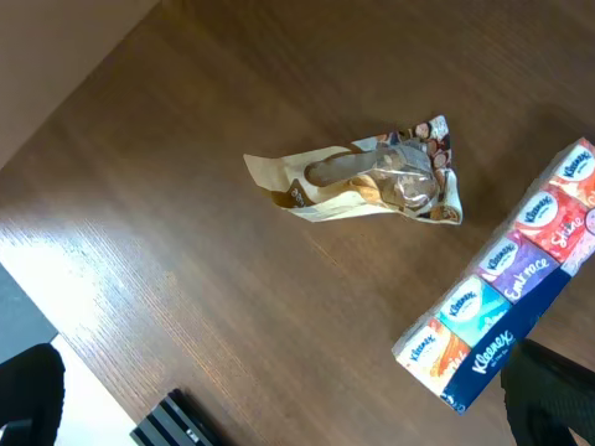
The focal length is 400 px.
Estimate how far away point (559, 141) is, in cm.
42.2
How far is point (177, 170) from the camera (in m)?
0.474
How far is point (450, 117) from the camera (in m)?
0.440
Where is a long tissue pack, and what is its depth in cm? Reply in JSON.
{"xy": [580, 200], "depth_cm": 35.5}
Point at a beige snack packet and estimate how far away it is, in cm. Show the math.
Pixel: (382, 174)
Endpoints: (277, 204), (452, 169)
Apparent span = √((452 - 277)² + (204 - 169)²) = 178 px
Actual span ≈ 17.5 cm
Distance from the camera = focal length · actual span / apparent span = 400 · 17.5 / 178 = 39.3 cm
